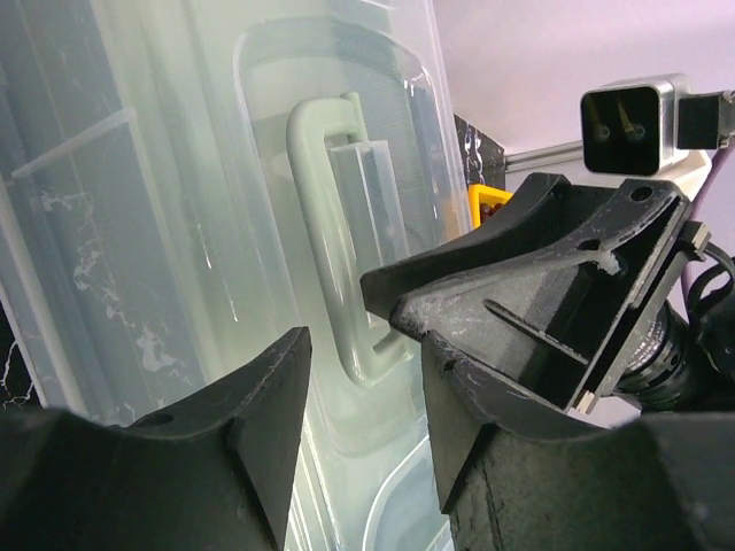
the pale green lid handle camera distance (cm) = 17.1
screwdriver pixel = not in frame
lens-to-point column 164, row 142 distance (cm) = 14.5
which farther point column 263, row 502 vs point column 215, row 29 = point column 215, row 29
